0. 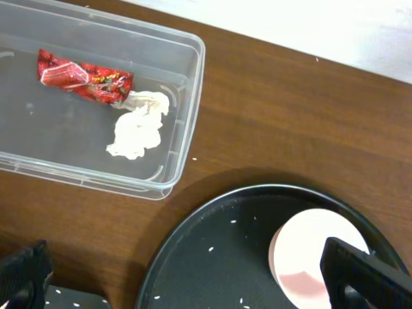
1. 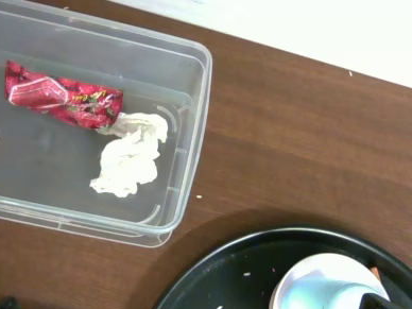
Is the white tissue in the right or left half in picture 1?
left
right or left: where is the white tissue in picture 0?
left
